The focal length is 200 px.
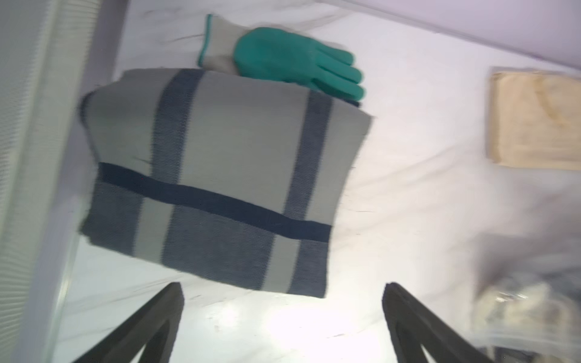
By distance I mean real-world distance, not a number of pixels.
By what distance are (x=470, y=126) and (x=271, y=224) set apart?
0.34 m

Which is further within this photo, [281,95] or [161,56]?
[161,56]

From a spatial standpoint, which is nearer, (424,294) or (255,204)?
(255,204)

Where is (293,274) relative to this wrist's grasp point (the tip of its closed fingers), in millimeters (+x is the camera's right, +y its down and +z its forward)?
(7, 55, 145)

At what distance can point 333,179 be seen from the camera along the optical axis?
243mm

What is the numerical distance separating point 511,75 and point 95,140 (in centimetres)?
57.3

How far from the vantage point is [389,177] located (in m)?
0.30

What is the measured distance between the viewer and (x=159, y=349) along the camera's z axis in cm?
7.9

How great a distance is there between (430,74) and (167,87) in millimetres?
369

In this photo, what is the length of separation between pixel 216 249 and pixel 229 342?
0.14 meters

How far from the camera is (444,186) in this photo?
30.9cm

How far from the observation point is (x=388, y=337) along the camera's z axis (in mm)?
292

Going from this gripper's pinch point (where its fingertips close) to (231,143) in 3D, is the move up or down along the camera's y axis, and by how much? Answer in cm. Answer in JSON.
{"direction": "up", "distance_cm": 8.6}

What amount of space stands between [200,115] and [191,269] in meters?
0.16

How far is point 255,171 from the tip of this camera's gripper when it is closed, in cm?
14.6

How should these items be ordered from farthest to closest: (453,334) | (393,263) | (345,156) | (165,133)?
(393,263), (345,156), (165,133), (453,334)

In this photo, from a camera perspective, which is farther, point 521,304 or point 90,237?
point 521,304

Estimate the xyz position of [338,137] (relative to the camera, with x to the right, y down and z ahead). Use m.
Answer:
(0.060, -0.046, 0.240)

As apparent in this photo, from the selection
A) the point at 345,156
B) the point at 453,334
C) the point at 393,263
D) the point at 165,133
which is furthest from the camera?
the point at 393,263

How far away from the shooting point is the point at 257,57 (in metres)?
0.28

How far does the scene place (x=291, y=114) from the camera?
0.23 meters

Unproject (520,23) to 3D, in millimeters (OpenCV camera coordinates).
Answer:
(336, -210, 292)

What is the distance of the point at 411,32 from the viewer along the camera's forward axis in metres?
0.32

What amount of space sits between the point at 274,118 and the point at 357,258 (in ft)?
0.71

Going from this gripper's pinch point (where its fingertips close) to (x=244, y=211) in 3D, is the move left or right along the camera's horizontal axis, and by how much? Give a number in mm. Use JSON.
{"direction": "left", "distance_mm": 48}

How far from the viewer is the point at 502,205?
314mm

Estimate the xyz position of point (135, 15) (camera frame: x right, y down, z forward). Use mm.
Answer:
(-214, -216, 286)
